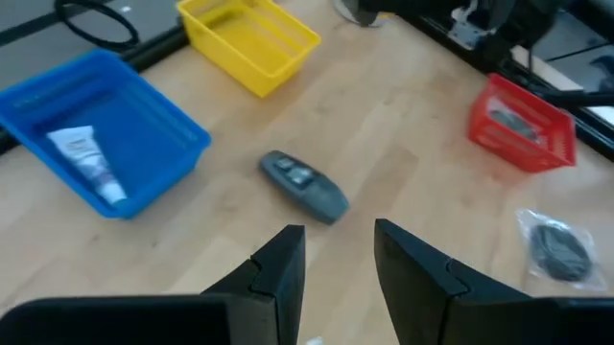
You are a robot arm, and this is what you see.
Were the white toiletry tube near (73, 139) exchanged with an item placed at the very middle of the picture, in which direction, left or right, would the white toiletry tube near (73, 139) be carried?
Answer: right
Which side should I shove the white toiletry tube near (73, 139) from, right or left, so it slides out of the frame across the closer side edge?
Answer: right
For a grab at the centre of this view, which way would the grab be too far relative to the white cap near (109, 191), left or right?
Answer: right
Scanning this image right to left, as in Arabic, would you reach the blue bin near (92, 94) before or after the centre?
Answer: after
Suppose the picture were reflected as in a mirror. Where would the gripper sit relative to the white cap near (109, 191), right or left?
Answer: left
